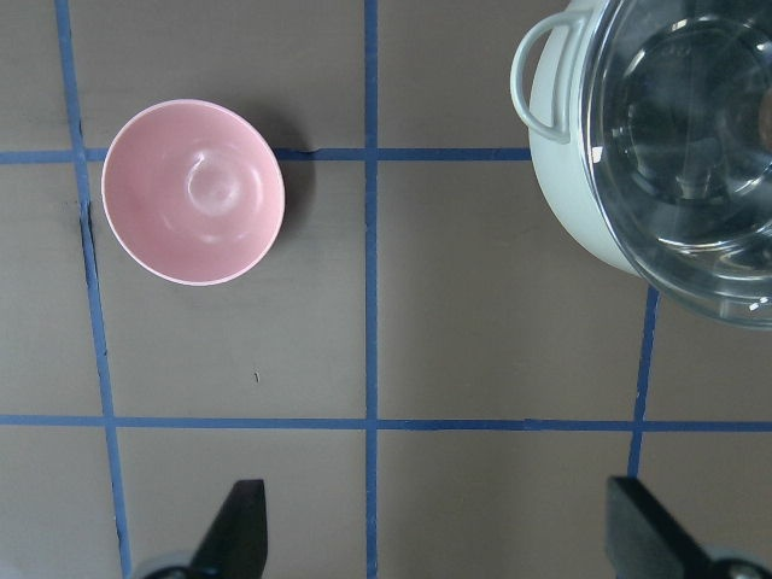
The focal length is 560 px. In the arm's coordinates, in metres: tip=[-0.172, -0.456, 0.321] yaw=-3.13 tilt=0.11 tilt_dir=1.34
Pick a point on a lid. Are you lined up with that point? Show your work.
Lid: pixel (677, 97)
Going straight down, the gripper lands at: (414, 279)
Error right in the image ≈ 0.187 m
Error up in the image ≈ 0.141 m
Image right, in the arm's axes = (cos(yaw), sin(yaw)) = (cos(-3.13), sin(-3.13)) = (-1.000, -0.012)
Image up, in the arm's axes = (-sin(yaw), cos(yaw)) = (0.012, -1.000)
Move = error right × image right + error up × image up = 0.187 × (-1.000, -0.012) + 0.141 × (0.012, -1.000) = (-0.185, -0.143) m
New position = tip + move = (-0.172, -0.456) + (-0.185, -0.143) = (-0.357, -0.599) m
Length of the move = √((-0.185)² + (-0.143)²) = 0.234 m
Lined up (within 0.02 m)? 0.234 ≥ 0.02, so no
